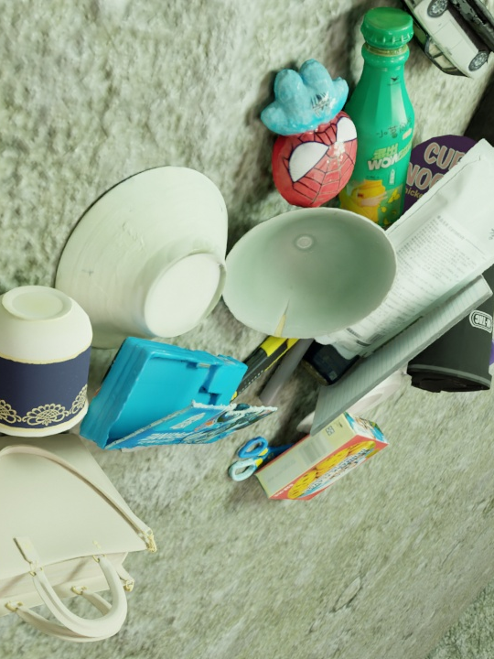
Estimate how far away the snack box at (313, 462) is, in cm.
109.8
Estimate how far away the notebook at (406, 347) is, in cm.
96.3
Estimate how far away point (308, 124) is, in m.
0.713
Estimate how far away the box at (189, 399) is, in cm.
76.4
